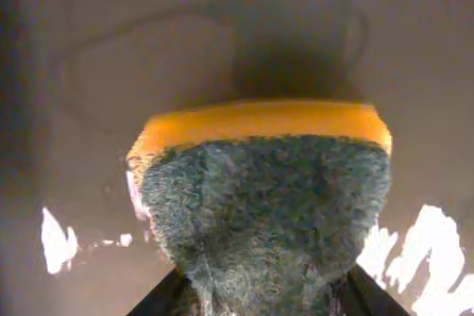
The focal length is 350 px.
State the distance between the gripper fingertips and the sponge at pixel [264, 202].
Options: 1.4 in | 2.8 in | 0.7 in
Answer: 1.4 in
